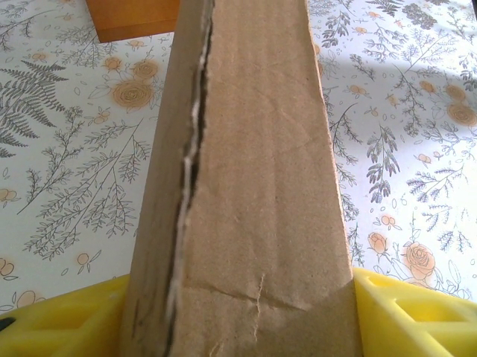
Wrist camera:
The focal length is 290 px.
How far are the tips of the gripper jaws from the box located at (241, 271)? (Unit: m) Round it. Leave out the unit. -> 0.02
